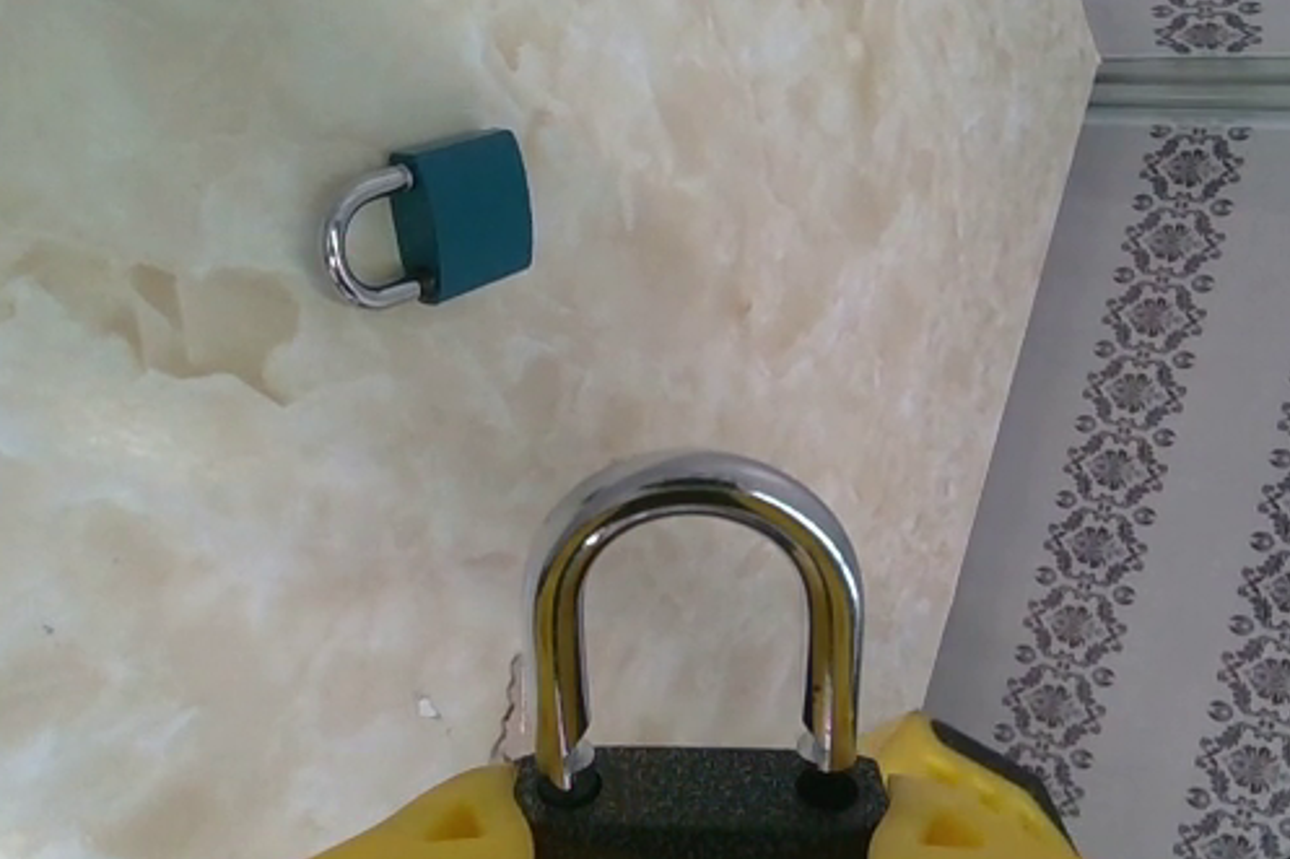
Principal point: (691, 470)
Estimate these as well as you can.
Query: Locate the blue padlock in 3D relative to the camera. Output x, y, z in centimeters, where the axes are x right, y down, z forward.
Result: (-5.7, -6.8, 24.8)
